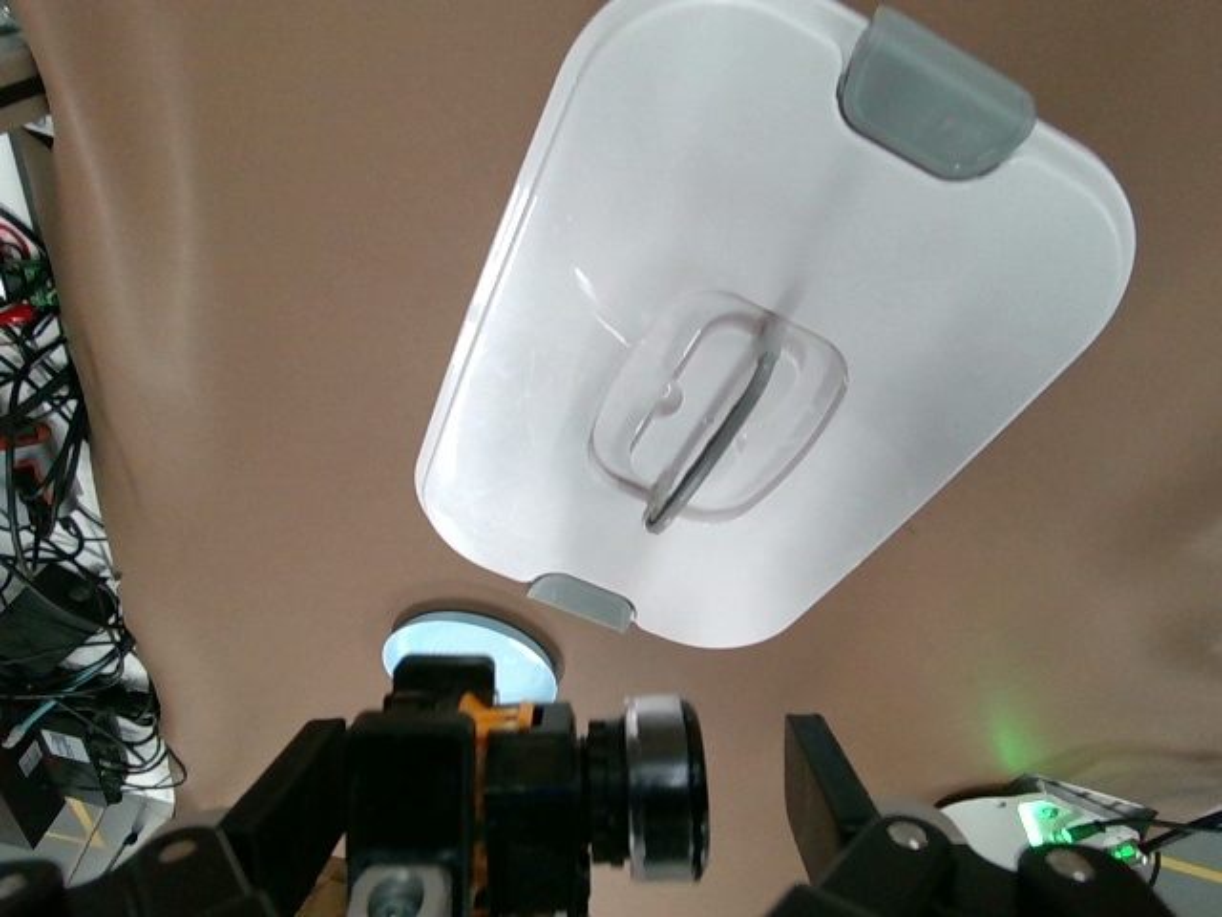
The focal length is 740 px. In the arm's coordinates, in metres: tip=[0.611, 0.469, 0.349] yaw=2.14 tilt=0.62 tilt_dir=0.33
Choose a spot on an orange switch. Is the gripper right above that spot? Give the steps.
Orange switch: at (499, 715)
Going straight down, the gripper lands at: (566, 730)
Gap right in the picture ~ -0.014 m
Gap up in the picture ~ 0.002 m
Picture right, in the arm's axes = (cos(yaw), sin(yaw)) = (cos(2.14), sin(2.14)) = (-0.539, 0.842)
Picture up, in the arm's axes = (-sin(yaw), cos(yaw)) = (-0.842, -0.539)
Move = gap right * picture right + gap up * picture up = -0.014 * (-0.539, 0.842) + 0.002 * (-0.842, -0.539) = (0.006, -0.013) m
Target = tip + move = (0.611, 0.469) + (0.006, -0.013) = (0.617, 0.456) m
Distance to move = sqrt(0.006**2 + (-0.013)**2) = 0.014 m
Lined up (within 0.02 m)? 0.014 < 0.02, so yes
